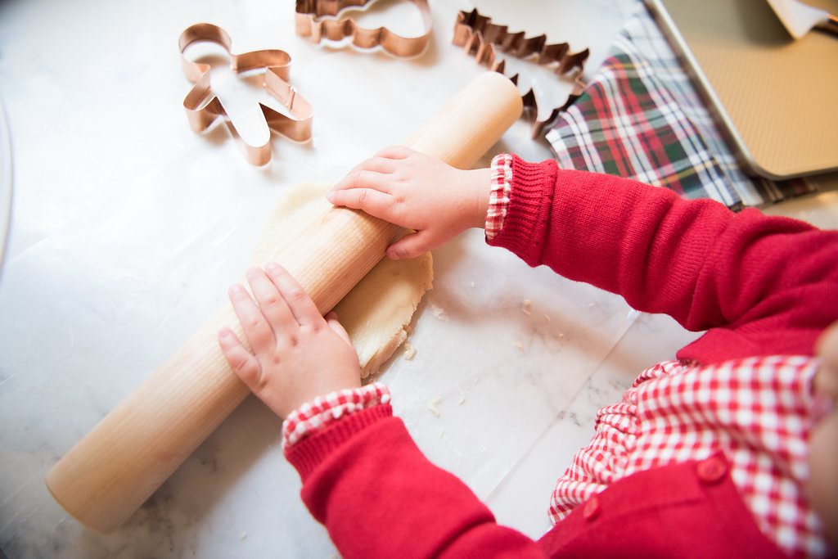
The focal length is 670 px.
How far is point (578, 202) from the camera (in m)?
0.486
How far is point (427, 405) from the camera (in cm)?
51.8
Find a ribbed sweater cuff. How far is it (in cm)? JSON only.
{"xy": [527, 209], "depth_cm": 49.3}
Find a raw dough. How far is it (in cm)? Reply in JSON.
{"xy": [371, 295], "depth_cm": 53.0}
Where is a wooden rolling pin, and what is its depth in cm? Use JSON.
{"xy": [204, 363], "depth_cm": 44.5}
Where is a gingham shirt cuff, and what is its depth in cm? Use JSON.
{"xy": [330, 411], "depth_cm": 42.1}
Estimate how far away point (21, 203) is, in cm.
53.5
